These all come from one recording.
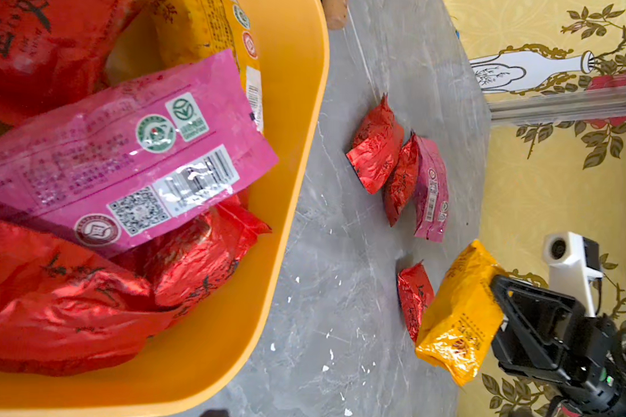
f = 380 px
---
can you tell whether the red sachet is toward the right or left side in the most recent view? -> Left
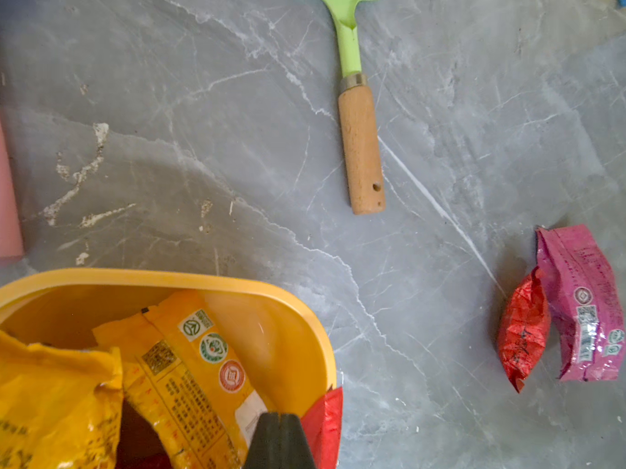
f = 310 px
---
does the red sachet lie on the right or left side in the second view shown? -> Right
